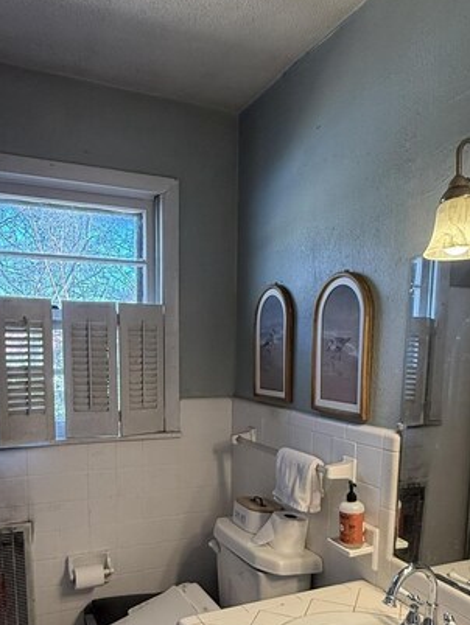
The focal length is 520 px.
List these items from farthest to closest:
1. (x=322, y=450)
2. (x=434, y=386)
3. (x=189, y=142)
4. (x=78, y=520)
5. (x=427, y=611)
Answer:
(x=189, y=142) > (x=78, y=520) > (x=322, y=450) > (x=434, y=386) > (x=427, y=611)

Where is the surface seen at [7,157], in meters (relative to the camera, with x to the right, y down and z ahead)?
(-0.76, -0.48, 1.86)

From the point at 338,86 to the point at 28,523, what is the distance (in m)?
1.74

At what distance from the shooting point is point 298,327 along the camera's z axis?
177cm

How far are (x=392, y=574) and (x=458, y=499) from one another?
271 mm

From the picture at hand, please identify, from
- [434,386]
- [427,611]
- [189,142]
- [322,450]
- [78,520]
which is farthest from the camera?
[189,142]

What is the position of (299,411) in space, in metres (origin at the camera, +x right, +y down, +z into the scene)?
(0.21, 0.35, 1.70)

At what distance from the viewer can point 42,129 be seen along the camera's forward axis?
6.32ft

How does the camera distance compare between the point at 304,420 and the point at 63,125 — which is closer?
the point at 304,420

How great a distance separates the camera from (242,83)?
6.62 feet

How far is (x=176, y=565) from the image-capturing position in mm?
1978

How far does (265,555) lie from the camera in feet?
4.76

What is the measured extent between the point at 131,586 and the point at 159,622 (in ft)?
1.39

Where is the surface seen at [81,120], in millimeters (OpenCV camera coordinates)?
(-539, -632, 1989)

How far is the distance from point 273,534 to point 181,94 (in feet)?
5.24

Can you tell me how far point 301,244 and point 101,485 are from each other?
1.13 meters

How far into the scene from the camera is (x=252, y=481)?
6.25 feet

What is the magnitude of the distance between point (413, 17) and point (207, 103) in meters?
0.91

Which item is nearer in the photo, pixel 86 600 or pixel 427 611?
pixel 427 611

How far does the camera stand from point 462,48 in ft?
4.21

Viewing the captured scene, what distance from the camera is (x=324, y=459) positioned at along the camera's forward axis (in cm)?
153

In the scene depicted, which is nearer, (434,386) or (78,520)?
(434,386)

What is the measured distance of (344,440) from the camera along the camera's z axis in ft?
4.79
